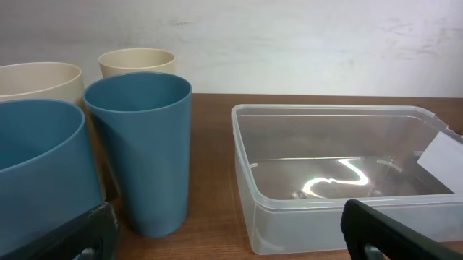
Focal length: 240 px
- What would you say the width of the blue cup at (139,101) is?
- about 0.075 meters
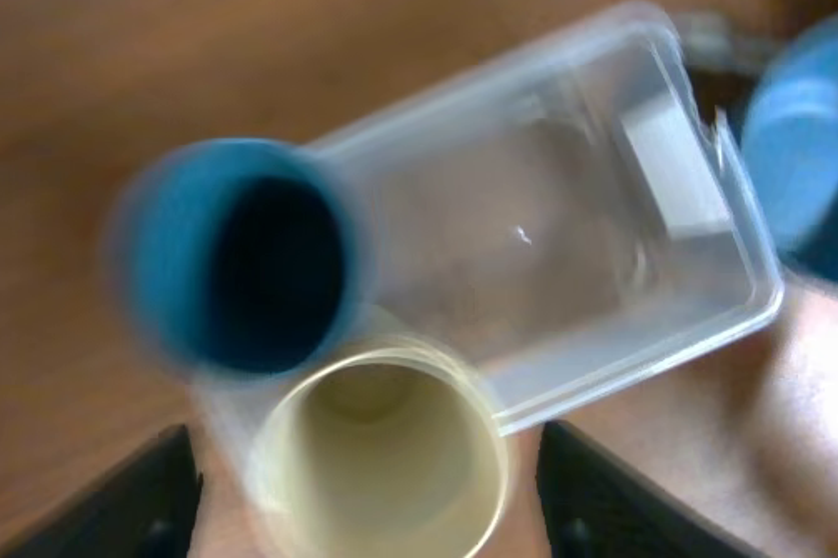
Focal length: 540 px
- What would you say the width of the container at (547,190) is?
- about 0.240 meters
